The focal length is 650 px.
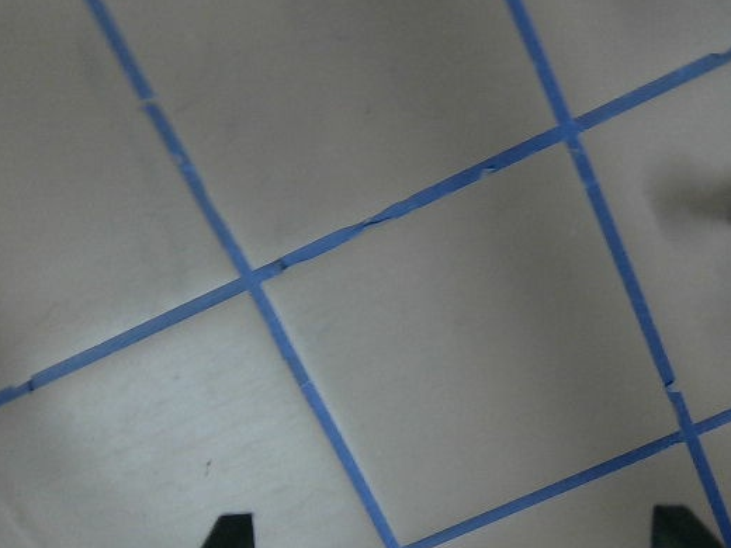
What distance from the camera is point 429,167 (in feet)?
1.436

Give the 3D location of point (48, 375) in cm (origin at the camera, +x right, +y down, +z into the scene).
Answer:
(-22.6, 7.3, 47.8)

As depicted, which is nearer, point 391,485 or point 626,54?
point 626,54

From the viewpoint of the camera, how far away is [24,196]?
1.481 ft

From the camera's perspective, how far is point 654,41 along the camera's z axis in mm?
416

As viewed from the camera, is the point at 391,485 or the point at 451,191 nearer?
the point at 451,191

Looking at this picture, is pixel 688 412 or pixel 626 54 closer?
pixel 626 54

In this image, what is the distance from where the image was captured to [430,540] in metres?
0.496

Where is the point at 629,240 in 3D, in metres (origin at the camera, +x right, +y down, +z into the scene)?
(0.182, -0.023, 0.444)

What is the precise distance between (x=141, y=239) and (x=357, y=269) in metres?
0.148

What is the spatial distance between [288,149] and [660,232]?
25.9 centimetres

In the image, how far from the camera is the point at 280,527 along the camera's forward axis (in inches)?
19.60

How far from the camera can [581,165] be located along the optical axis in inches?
17.09

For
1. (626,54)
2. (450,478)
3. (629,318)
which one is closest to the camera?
(626,54)

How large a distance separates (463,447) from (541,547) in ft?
0.347

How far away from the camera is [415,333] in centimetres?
46.2

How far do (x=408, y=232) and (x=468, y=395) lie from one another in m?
0.128

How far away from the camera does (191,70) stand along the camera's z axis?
431mm

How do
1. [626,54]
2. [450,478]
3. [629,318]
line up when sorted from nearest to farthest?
[626,54]
[629,318]
[450,478]

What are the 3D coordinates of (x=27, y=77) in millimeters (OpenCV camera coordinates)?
(-217, -126, 435)

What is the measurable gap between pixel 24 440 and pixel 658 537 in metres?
0.476

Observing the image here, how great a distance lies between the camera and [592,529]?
490 mm

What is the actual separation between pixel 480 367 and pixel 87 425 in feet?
0.945
